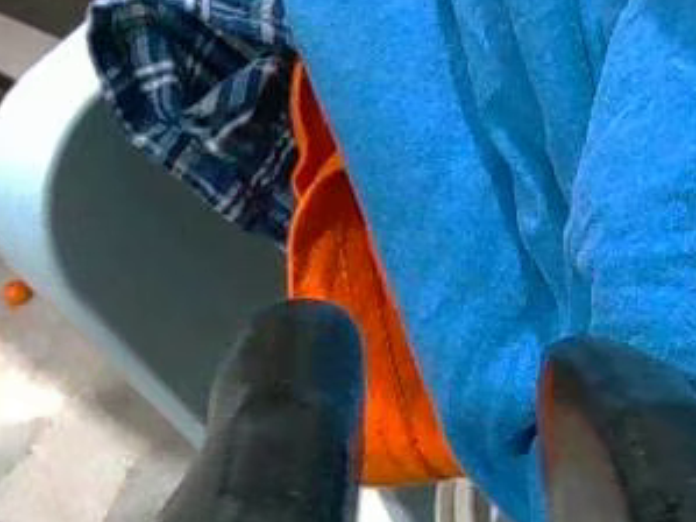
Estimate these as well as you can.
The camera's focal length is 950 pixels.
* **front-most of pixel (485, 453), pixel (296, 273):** pixel (485, 453)
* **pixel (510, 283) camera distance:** 14.5 cm
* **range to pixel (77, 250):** 23.0 cm
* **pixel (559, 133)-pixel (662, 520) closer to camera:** pixel (662, 520)
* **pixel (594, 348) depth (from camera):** 9.8 cm
